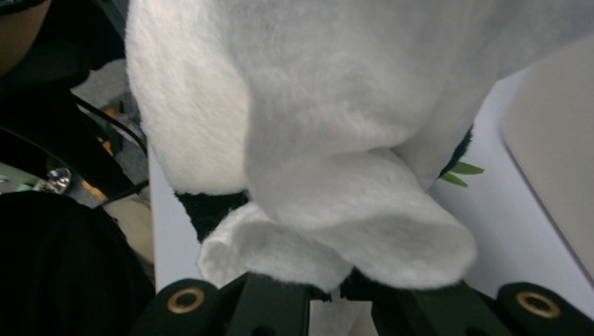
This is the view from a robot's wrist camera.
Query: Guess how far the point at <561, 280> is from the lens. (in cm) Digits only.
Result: 19.4
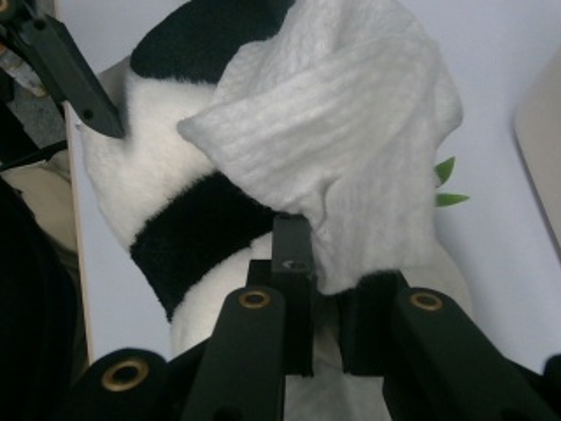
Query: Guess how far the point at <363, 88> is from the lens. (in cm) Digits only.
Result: 8.2
